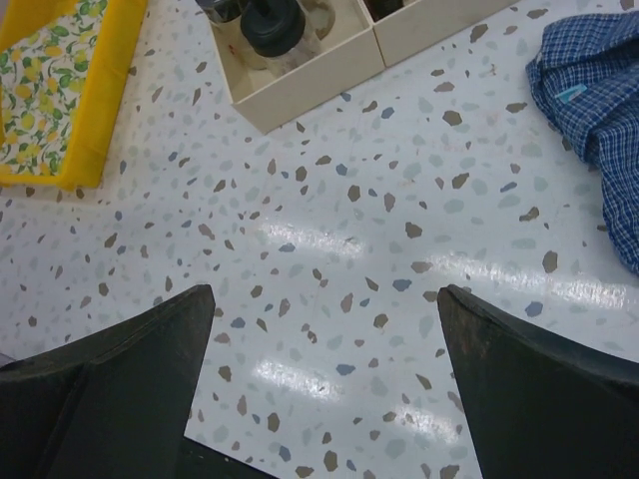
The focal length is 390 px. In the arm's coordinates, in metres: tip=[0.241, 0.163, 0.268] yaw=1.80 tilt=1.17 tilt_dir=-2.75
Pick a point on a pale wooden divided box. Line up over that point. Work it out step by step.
Pale wooden divided box: pixel (270, 102)
Going straight down, the gripper lands at: (419, 329)
Error right in the image ≈ -0.141 m
Error up in the image ≈ 0.248 m
Image right, in the arm's axes = (cos(yaw), sin(yaw)) = (cos(1.80), sin(1.80)) = (-0.227, 0.974)
Image up, in the arm's axes = (-sin(yaw), cos(yaw)) = (-0.974, -0.227)
Move = error right · image right + error up · image up = -0.141 · (-0.227, 0.974) + 0.248 · (-0.974, -0.227) = (-0.210, -0.194) m
New position = tip + move = (0.241, 0.163) + (-0.210, -0.194) = (0.031, -0.031) m
Length of the move = √((-0.210)² + (-0.194)²) = 0.286 m
Lined up before moving (within 0.02 m)? 0.286 ≥ 0.02, so no
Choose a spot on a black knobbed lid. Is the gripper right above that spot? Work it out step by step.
Black knobbed lid: pixel (274, 24)
Going straight down, the gripper lands at: (419, 329)
Error right in the image ≈ -0.103 m
Error up in the image ≈ 0.282 m
Image right, in the arm's axes = (cos(yaw), sin(yaw)) = (cos(1.80), sin(1.80)) = (-0.227, 0.974)
Image up, in the arm's axes = (-sin(yaw), cos(yaw)) = (-0.974, -0.227)
Move = error right · image right + error up · image up = -0.103 · (-0.227, 0.974) + 0.282 · (-0.974, -0.227) = (-0.251, -0.164) m
New position = tip + move = (0.241, 0.163) + (-0.251, -0.164) = (-0.010, -0.001) m
Length of the move = √((-0.251)² + (-0.164)²) = 0.300 m
Lined up (within 0.02 m)? 0.300 ≥ 0.02, so no
